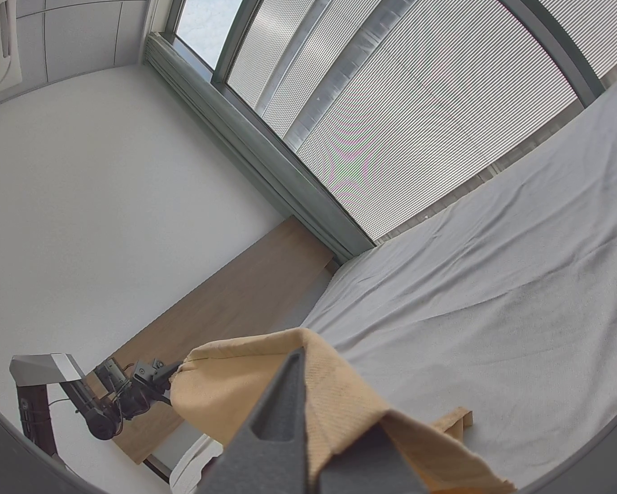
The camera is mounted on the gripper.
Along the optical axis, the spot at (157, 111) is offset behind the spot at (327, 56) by 0.395 m.
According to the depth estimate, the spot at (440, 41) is 0.707 m from the camera.
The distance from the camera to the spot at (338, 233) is 1.420 m.
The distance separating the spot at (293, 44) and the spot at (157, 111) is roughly 1.133 m.
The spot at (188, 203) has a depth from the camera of 1.265 m.
